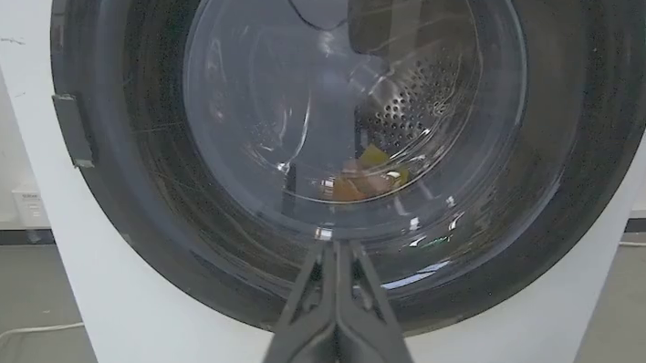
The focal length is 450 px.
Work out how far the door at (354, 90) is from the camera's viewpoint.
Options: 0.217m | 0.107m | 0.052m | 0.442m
0.442m
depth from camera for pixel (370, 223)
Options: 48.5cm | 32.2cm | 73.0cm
48.5cm
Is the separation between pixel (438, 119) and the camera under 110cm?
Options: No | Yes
Yes
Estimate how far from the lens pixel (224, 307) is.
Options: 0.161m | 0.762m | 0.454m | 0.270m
0.454m
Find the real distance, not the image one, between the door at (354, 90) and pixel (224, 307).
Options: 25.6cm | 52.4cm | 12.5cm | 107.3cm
25.6cm
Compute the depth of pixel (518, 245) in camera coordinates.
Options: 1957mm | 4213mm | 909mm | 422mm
422mm
